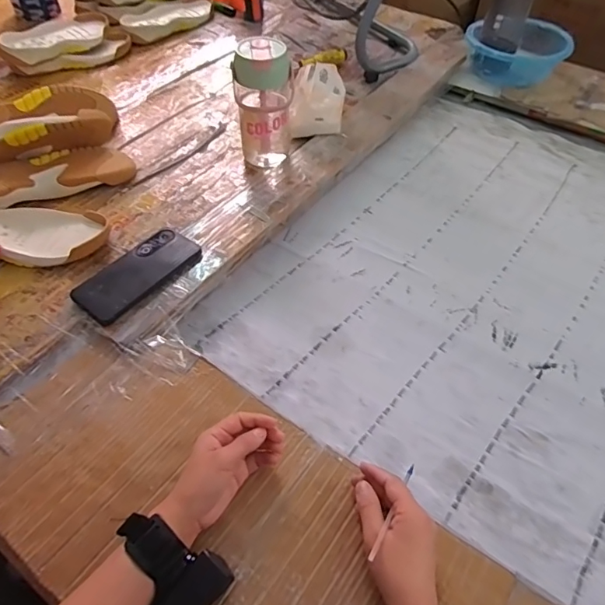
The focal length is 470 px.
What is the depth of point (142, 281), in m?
0.623
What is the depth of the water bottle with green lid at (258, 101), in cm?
75.6
